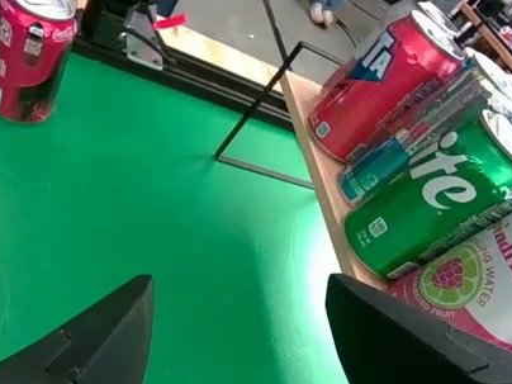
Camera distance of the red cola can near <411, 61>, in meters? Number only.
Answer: 0.31
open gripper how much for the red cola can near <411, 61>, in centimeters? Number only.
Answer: 6
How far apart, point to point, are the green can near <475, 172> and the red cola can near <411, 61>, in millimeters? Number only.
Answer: 118
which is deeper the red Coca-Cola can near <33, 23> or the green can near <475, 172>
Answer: red Coca-Cola can
